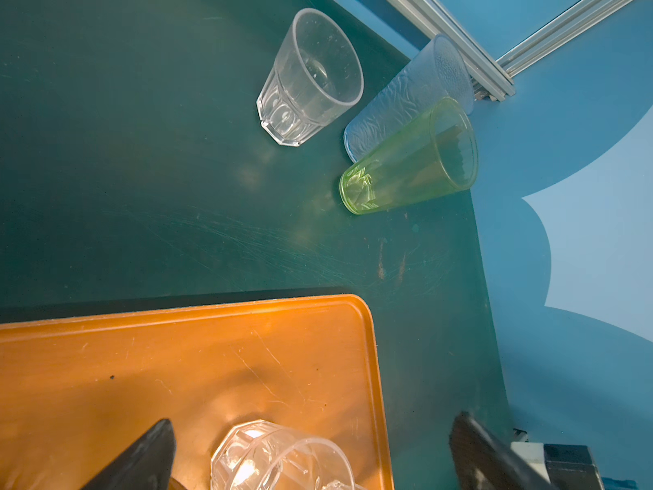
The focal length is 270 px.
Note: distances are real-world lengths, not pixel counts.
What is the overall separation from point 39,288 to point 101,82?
154 mm

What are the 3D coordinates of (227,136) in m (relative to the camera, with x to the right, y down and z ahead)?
(-0.100, -0.100, 0.280)

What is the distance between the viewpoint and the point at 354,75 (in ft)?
0.976

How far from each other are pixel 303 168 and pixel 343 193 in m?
0.060

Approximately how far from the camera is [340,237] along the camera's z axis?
0.348m

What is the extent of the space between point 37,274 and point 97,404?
89 millimetres

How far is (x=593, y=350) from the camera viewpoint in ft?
1.647

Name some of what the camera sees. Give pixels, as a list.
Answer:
- clear glass [278, 458]

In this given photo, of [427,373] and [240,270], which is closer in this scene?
[240,270]

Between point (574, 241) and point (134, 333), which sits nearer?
point (134, 333)

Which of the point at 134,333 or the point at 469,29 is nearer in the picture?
the point at 134,333

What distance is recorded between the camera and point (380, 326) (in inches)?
14.23

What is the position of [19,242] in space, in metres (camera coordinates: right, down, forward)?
(-0.197, -0.002, 0.166)

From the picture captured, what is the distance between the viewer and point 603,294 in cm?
50.6

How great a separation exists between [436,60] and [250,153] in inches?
8.08

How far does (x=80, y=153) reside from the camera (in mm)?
198

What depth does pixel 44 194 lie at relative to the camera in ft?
0.590

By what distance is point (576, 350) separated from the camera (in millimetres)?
519
